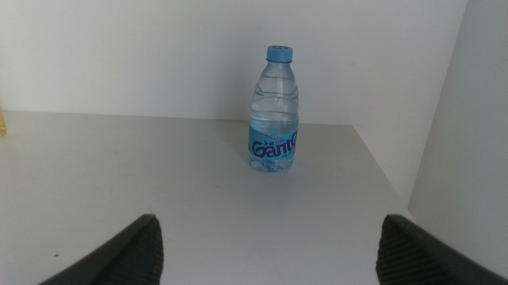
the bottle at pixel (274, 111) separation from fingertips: 36.1 cm.
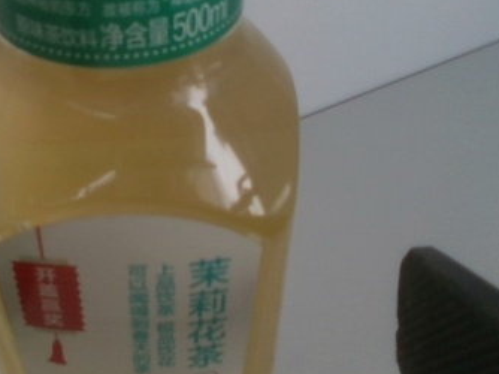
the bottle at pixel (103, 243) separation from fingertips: 2.8 cm.
